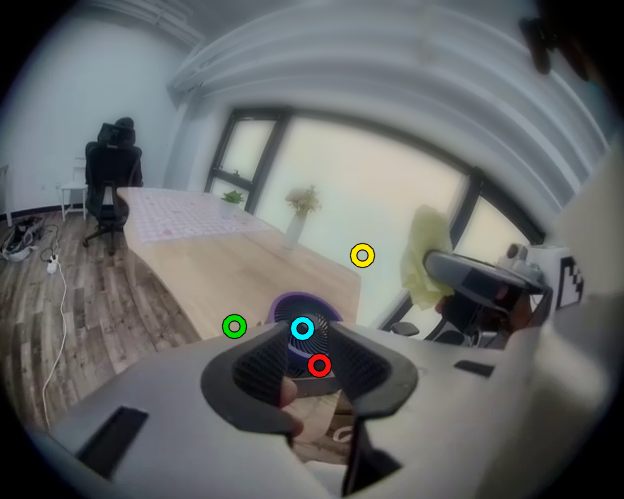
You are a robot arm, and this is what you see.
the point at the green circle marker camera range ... 10.3 in
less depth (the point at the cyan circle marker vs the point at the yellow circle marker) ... the point at the cyan circle marker
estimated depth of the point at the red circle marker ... 7.8 in
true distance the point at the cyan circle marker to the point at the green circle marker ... 5.6 in
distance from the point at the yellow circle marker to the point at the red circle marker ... 41.1 in
